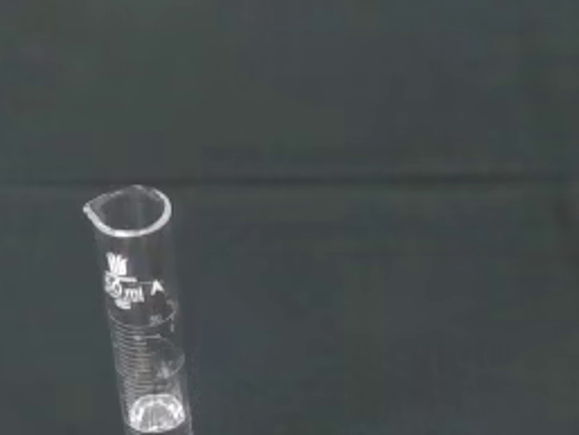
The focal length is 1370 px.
Prompt: Q: distance between point <55, 269> and point <300, 41>, in centimetres? Answer in JSON.
Response: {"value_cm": 26.1}

Prompt: How far off is point <449, 152> from whoever took this picture, in centimetres? Answer in JSON.
Response: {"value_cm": 82.3}

Prompt: depth from camera for point <447, 431>
Measure in centimetres. Answer in JSON.
Response: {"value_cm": 65.2}

Prompt: What's the camera's distance to point <104, 95>, in centimetres? Answer in JSON.
Response: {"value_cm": 87.5}

